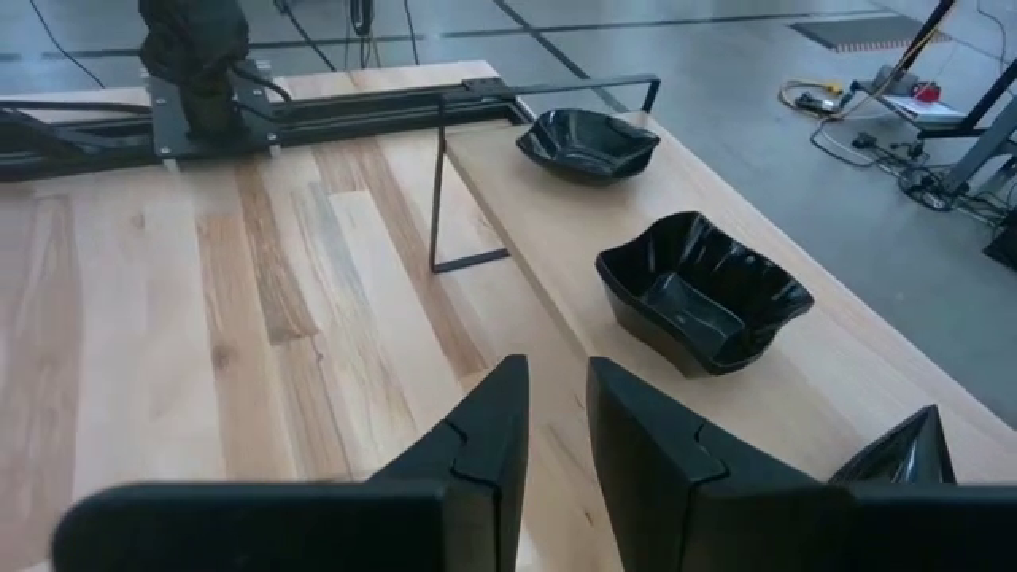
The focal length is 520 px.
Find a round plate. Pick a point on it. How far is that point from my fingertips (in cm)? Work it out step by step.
Where the fingertips would meet: pixel (559, 376), depth ≈ 10.9 cm
Round plate: pixel (588, 145), depth ≈ 38.4 cm
Ahead = object depth - fingertip depth = 38.4 - 10.9 = 27.5 cm
Right of the fingertips ≈ 4.9 cm
Down from the fingertips ≈ -12.4 cm
Total distance = √(ahead² + right² + down²) = √(27.5² + 4.9² + (-12.4)²) = 30.6 cm
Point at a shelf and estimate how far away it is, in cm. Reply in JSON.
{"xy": [636, 353], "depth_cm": 28.4}
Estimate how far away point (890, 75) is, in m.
2.706
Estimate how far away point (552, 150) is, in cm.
37.5
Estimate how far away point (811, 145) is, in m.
2.382
